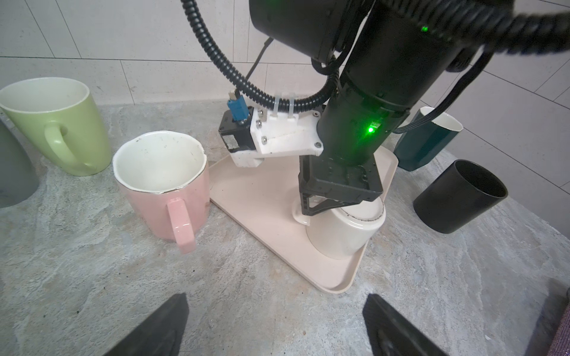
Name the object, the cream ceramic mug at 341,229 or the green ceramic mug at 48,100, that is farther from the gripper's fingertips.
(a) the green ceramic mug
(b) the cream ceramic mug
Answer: a
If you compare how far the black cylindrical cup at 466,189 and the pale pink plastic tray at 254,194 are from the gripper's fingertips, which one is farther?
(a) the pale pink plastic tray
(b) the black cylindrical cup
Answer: b
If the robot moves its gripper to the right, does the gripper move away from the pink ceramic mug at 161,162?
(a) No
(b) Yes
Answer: b
